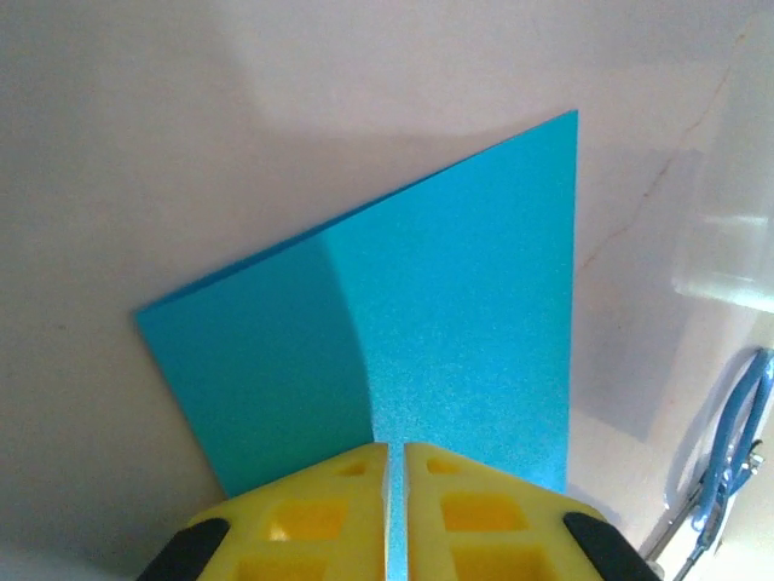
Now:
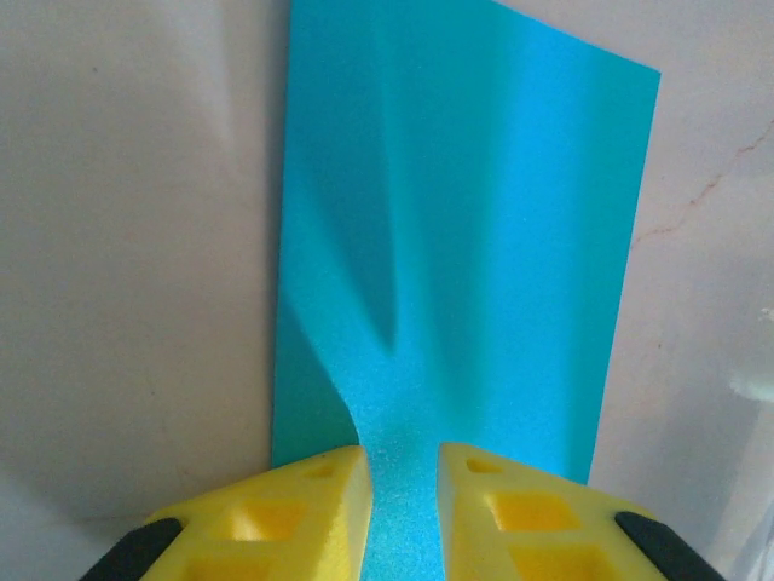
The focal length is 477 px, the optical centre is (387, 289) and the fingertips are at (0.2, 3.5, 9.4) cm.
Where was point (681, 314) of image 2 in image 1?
[637, 292]
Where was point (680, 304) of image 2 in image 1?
[635, 284]
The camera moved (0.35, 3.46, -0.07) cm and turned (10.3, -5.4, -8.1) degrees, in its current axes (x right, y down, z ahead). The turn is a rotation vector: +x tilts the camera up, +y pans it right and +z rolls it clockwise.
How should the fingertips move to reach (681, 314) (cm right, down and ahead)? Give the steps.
Same point in image 1: (637, 292)
Lens distortion: small
Without the rotation = (637, 292) rotated by (-10.3, 5.4, 8.1) degrees = (695, 423)
Parallax in y = 423 − 314 = 109 px
Pixels from centre = 423 − 289 = 134 px
Depth = (focal length × move down − pixels from centre × move ahead) ÷ parallax = (477 × 3.46 − 134 × (-0.07)) ÷ 109 = (1650.42 − (-9.38)) ÷ 109 = 1659.8 ÷ 109 = 15.2 cm
Right of the camera = (x − centre x) × depth ÷ focal length = (681 − 387) × 15.2 ÷ 477 = 9.4 cm
Down from the camera = (y − centre y) × depth ÷ focal length = (314 − 289) × 15.2 ÷ 477 = 0.8 cm
From the fingertips = (right, down, depth) − fingertips = (9.4, 0.8, 15.2) − (0.2, 3.5, 9.4) = (9.2, -2.7, 5.8) cm
If I closed now, would that point be between the fingertips? no
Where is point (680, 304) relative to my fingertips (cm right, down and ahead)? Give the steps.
Same point in image 1: (635, 284)
Lens distortion: small
Without the rotation = (635, 284) rotated by (-10.3, 5.4, 8.1) degrees = (693, 414)
Parallax in y = 414 − 304 = 110 px
Pixels from centre = 414 − 289 = 125 px
Depth = (focal length × move down − pixels from centre × move ahead) ÷ parallax = (477 × 3.46 − 125 × (-0.07)) ÷ 110 = (1650.42 − (-8.75)) ÷ 110 = 1659.17 ÷ 110 = 15.1 cm
Right of the camera = (x − centre x) × depth ÷ focal length = (680 − 387) × 15.1 ÷ 477 = 9.3 cm
Down from the camera = (y − centre y) × depth ÷ focal length = (304 − 289) × 15.1 ÷ 477 = 0.5 cm
From the fingertips = (right, down, depth) − fingertips = (9.3, 0.5, 15.1) − (0.2, 3.5, 9.4) = (9.1, -3.0, 5.7) cm
If I closed now, would that point be between the fingertips? no
